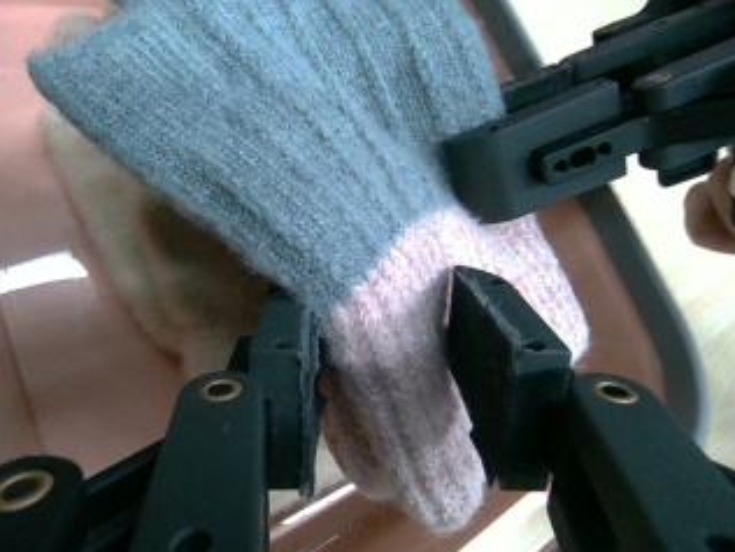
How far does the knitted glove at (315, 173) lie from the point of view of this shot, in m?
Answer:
Maybe 0.10m.
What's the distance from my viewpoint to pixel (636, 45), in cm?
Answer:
It's 14cm away.
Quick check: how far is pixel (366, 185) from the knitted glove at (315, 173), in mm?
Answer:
12mm or so.
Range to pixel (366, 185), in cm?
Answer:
It's roughly 10cm from the lens.
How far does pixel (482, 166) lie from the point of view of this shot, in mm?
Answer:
Pixel (482, 166) sits about 124mm away.
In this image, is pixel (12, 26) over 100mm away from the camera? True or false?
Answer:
True.
